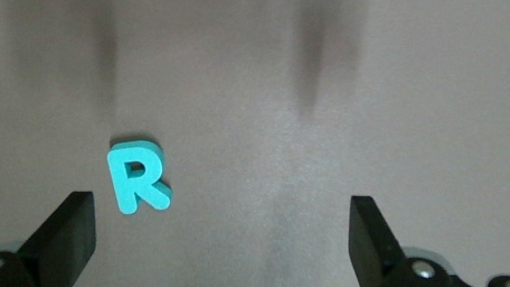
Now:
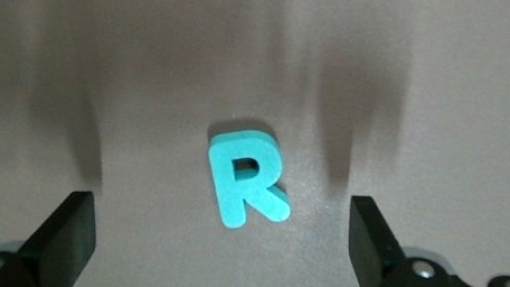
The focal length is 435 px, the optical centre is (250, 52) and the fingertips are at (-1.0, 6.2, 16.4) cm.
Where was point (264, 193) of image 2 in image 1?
[149, 188]
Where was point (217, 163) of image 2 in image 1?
[113, 165]
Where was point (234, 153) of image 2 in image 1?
[127, 157]
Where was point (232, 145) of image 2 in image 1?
[125, 151]
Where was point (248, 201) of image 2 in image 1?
[138, 193]
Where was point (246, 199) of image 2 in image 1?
[137, 192]
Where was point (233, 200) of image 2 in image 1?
[126, 193]
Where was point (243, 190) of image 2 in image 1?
[133, 185]
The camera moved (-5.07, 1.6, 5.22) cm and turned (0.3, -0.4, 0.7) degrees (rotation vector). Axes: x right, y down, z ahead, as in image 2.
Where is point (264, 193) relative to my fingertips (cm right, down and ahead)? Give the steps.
Match in image 1: (149, 188)
Lens distortion: small
Corrected for the turn = (149, 188) rotated by (-0.3, 0.4, -0.7) degrees = (154, 191)
Shift in x = 154 - 264 = -110 px
Pixels from centre = 154 - 250 = -96 px
Depth = (focal length * move right - pixels from centre * move ahead) / shift = (435 * (-5.07) - (-96) * 5.22) / (-110) = (-2205.45 - (-501.12)) / (-110) = -1704.33 / (-110) = 15.5 cm
Right of the camera = (x - centre x) * depth / focal length = (264 - 250) * 15.5 / 435 = 0.5 cm
Down from the camera = (y - centre y) * depth / focal length = (193 - 52) * 15.5 / 435 = 5.0 cm
Offset = (right, down, depth) - fingertips = (0.5, 5.0, 15.5) - (-1.0, 6.2, 16.4) = (1.5, -1.2, -0.9) cm
Between the fingers? maybe
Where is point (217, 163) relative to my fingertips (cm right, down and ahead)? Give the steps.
Match in image 1: (113, 165)
Lens distortion: small
Corrected for the turn = (113, 165) rotated by (-0.3, 0.4, -0.7) degrees = (118, 169)
Shift in x = 118 - 217 = -99 px
Pixels from centre = 118 - 250 = -132 px
Depth = (focal length * move right - pixels from centre * move ahead) / shift = (435 * (-5.07) - (-132) * 5.22) / (-99) = (-2205.45 - (-689.04)) / (-99) = -1516.41 / (-99) = 15.3 cm
Right of the camera = (x - centre x) * depth / focal length = (217 - 250) * 15.3 / 435 = -1.2 cm
Down from the camera = (y - centre y) * depth / focal length = (163 - 52) * 15.3 / 435 = 3.9 cm
Offset = (right, down, depth) - fingertips = (-1.2, 3.9, 15.3) - (-1.0, 6.2, 16.4) = (-0.2, -2.3, -1.1) cm
Between the fingers? no
